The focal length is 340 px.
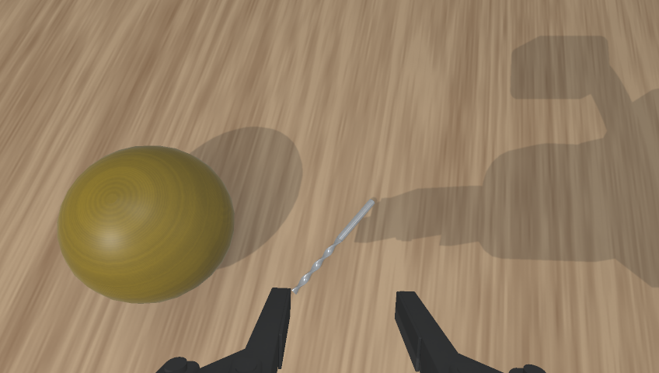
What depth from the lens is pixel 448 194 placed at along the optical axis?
19.4cm

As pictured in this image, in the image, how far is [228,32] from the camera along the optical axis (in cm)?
22.9

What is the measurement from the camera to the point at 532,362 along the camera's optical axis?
0.165 meters

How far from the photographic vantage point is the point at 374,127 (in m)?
0.207

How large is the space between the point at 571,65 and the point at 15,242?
344 mm

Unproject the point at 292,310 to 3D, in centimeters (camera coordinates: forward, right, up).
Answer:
(17.0, -1.8, -6.1)

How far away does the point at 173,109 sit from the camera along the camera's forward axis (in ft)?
0.681

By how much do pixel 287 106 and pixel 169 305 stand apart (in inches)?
4.99

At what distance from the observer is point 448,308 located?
0.173 m

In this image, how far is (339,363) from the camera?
0.162 metres

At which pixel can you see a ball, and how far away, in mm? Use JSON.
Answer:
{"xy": [145, 224], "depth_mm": 118}

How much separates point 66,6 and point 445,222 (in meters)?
0.283

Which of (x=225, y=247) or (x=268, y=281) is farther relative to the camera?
(x=268, y=281)

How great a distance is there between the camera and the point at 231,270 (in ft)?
0.577

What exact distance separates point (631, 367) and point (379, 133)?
0.171 m

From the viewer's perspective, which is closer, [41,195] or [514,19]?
[41,195]

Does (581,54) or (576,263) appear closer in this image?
(576,263)

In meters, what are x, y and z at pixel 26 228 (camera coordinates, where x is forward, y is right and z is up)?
(0.180, -0.159, -0.022)
